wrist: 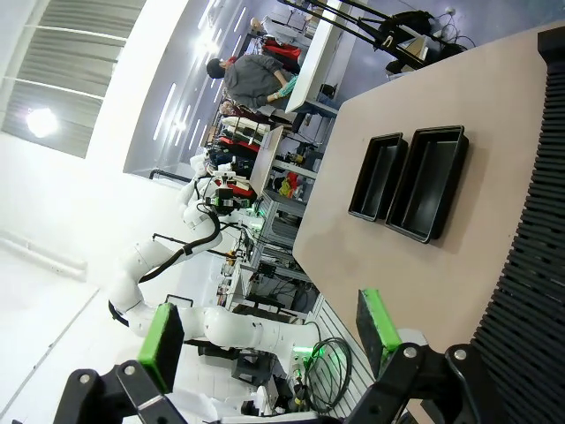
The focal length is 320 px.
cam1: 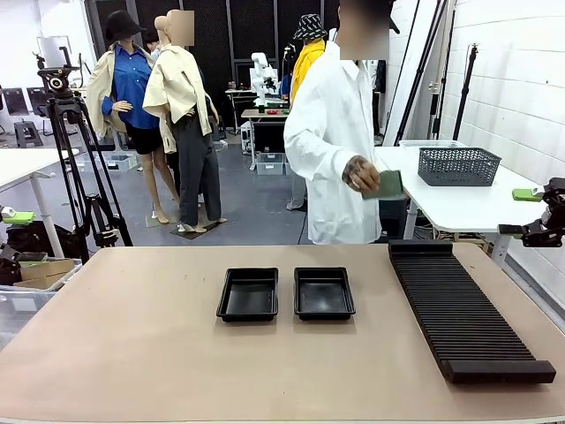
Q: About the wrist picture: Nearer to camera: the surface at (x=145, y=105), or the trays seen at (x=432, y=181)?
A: That would be the trays seen at (x=432, y=181).
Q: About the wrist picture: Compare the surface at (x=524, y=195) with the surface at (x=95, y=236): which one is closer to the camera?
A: The surface at (x=524, y=195) is the nearer one.
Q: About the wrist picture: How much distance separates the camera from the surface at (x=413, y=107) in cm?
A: 63 cm.
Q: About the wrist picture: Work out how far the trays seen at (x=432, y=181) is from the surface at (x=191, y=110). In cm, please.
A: That's roughly 668 cm.
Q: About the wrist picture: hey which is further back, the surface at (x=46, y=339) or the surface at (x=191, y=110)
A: That's the surface at (x=191, y=110).
